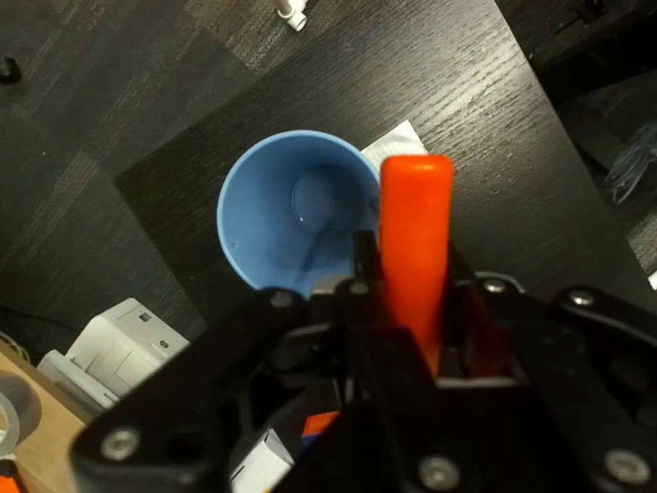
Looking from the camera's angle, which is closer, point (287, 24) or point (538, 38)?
point (538, 38)

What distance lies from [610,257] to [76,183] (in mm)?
1500

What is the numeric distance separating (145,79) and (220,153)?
3.888 ft

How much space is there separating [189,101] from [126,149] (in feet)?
0.797

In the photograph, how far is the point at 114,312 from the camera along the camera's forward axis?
137.2cm

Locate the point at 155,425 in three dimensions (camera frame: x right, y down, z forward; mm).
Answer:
(-30, 31, 86)

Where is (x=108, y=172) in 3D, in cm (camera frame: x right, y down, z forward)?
(-65.6, -22.0, 148.2)

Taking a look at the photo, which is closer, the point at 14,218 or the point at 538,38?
the point at 538,38

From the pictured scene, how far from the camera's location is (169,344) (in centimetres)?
141.3

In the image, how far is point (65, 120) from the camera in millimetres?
1483

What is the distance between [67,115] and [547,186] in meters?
1.493

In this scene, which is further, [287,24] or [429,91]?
[287,24]

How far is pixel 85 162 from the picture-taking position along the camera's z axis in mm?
1490

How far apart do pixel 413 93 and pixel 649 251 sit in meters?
1.229

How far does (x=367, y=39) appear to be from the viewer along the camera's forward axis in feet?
1.223

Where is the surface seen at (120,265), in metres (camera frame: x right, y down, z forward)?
(-0.625, 0.057, 1.498)

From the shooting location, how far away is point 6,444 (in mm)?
696

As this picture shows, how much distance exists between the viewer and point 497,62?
1.197 ft

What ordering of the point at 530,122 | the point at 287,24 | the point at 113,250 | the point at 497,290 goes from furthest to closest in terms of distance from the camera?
the point at 113,250 > the point at 287,24 > the point at 530,122 > the point at 497,290

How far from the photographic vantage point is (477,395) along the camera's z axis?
9.5 cm

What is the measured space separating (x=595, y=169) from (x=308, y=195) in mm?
1179

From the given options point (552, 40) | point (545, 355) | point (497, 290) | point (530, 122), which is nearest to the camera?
point (545, 355)

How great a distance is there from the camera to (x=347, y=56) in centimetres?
37.7
